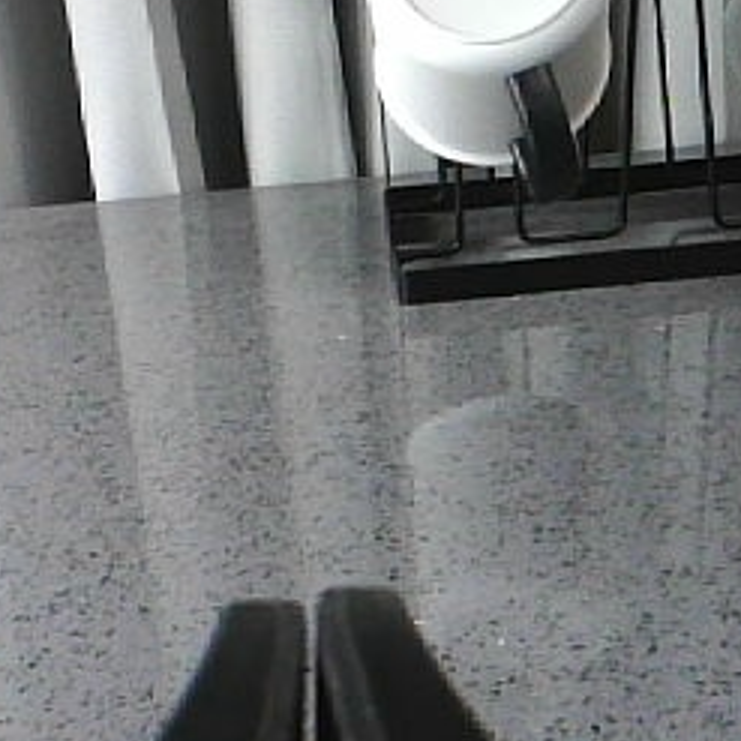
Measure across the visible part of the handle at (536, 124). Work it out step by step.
Real size ≈ 4.8 cm
Edge pixels: (518, 72), (562, 196)
Size in pixels = √((562 - 518)² + (196 - 72)²) = 132 px
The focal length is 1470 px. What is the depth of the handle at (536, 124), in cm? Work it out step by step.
Distance = focal length × real size / size in pixels = 1470 × 4.8 / 132 = 53.5 cm
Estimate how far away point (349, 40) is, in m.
0.743
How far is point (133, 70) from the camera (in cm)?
73.8
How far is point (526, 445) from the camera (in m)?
0.444
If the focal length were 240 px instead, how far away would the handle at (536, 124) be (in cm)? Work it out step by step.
Distance = focal length × real size / size in pixels = 240 × 4.8 / 132 = 8.7 cm
